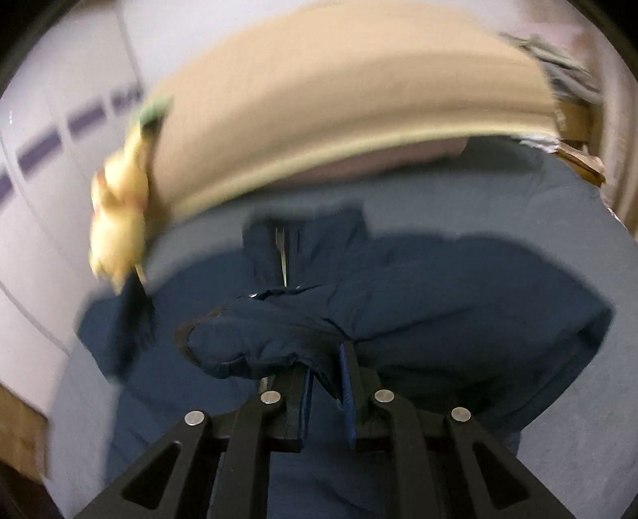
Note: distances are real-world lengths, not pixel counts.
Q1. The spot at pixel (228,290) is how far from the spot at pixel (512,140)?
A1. 86.1 cm

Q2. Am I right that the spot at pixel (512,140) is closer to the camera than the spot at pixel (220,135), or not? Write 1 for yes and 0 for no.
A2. 0

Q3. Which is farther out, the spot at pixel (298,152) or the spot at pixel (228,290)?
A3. the spot at pixel (298,152)

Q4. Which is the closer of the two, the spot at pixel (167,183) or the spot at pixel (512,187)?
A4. the spot at pixel (512,187)

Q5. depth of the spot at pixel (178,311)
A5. 29.7 cm

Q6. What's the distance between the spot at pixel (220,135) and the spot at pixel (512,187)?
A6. 57.0 cm

